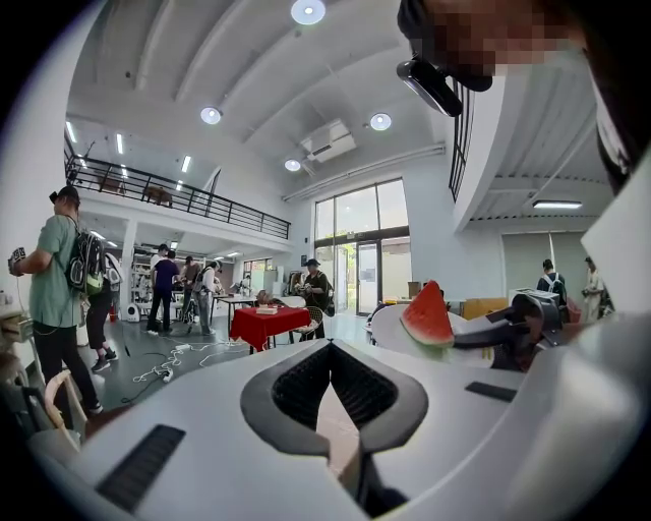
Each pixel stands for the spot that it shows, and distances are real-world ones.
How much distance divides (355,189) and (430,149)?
108.51 inches

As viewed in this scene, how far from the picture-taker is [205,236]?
406.0 centimetres

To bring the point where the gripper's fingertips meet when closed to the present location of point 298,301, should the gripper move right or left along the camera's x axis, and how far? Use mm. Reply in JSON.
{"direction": "left", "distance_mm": 886}

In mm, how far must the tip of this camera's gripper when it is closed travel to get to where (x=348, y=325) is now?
4021

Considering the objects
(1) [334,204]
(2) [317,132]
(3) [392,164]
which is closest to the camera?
(2) [317,132]

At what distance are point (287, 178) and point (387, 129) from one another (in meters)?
4.386

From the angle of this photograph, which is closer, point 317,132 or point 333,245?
point 317,132

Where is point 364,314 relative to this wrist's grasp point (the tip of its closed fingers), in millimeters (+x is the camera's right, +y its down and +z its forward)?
(1119, 1552, 4512)

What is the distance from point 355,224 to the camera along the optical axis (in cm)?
506.6

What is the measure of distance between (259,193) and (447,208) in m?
6.139

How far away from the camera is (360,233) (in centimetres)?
488.7

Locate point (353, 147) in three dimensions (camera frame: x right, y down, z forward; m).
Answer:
(0.753, -3.533, 3.990)

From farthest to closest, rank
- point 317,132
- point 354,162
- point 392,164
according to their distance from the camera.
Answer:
point 354,162, point 392,164, point 317,132

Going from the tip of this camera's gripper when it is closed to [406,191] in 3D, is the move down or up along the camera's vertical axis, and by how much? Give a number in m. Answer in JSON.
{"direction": "up", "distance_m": 2.165}

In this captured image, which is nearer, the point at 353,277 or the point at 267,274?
the point at 353,277

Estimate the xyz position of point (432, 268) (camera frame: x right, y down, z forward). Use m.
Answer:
(2.657, 0.114, 3.505)

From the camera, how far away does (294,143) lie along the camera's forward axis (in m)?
4.615

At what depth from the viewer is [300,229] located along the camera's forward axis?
19.704 ft

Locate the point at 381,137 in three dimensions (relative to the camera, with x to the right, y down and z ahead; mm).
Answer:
(1728, -4081, 4038)

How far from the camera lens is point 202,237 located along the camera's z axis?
4449 mm

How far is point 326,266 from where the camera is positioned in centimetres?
554.4

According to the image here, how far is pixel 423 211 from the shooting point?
3.713 m

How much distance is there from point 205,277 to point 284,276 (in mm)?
3586

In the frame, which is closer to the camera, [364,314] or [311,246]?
[364,314]

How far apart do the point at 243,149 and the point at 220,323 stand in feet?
18.872

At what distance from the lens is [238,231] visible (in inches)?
172.62

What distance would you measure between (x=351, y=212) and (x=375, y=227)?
43.20 inches
